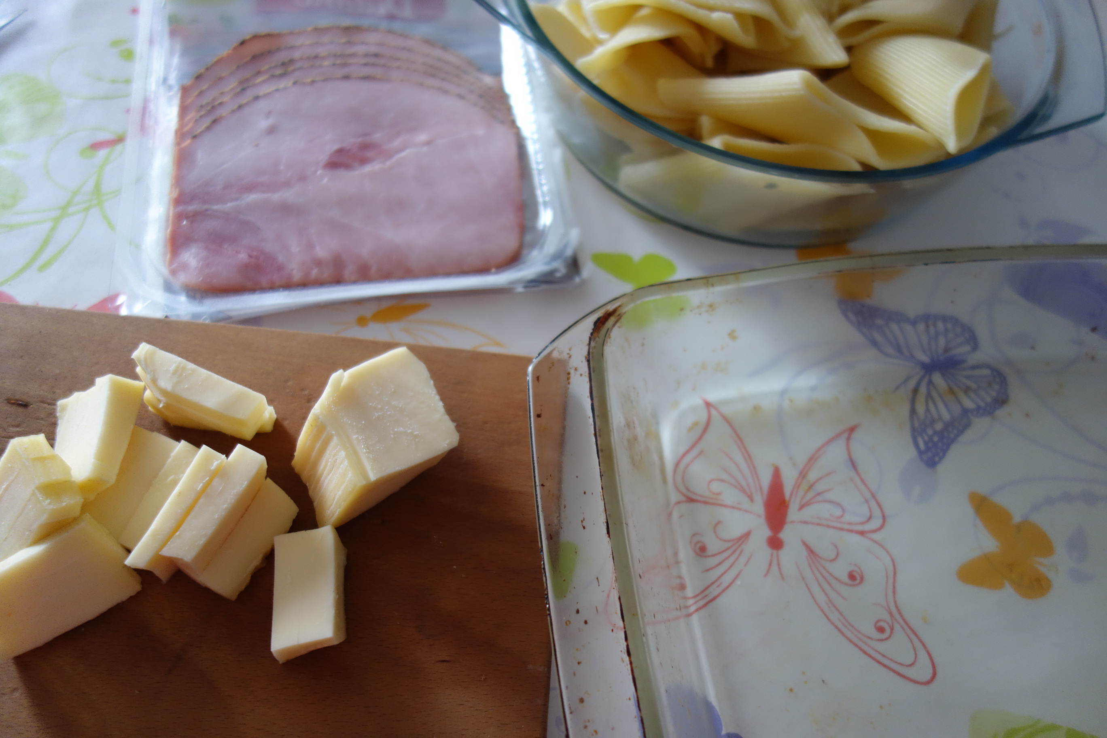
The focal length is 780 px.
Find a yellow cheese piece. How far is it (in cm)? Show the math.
Pixel: (372, 436)
Opposite edges: (314, 505), (425, 367)
Apparent size = sqrt((425 - 314)**2 + (505 - 367)**2) = 177 px
True size ~ 4.3 cm
Depth = focal length * true size / apparent size = 780 * 4.3 / 177 = 18.9 cm
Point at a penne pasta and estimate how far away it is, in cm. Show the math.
Pixel: (804, 116)
Opposite edges: (658, 81), (941, 152)
Apparent size = sqrt((941 - 658)**2 + (152 - 81)**2) = 292 px
True size ~ 7.8 cm
Depth = focal length * true size / apparent size = 780 * 7.8 / 292 = 20.8 cm
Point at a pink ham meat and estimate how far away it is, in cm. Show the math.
Pixel: (341, 172)
Opposite edges: (175, 181), (517, 162)
Apparent size = sqrt((517 - 175)**2 + (181 - 162)**2) = 343 px
True size ~ 10.9 cm
Depth = focal length * true size / apparent size = 780 * 10.9 / 343 = 24.8 cm
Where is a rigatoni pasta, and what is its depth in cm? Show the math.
Pixel: (929, 82)
Opposite edges: (859, 45), (982, 111)
Apparent size = sqrt((982 - 859)**2 + (111 - 45)**2) = 140 px
True size ~ 3.6 cm
Depth = focal length * true size / apparent size = 780 * 3.6 / 140 = 20.1 cm
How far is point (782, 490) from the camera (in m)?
0.210
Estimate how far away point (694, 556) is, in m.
0.200
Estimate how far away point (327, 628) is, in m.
0.177
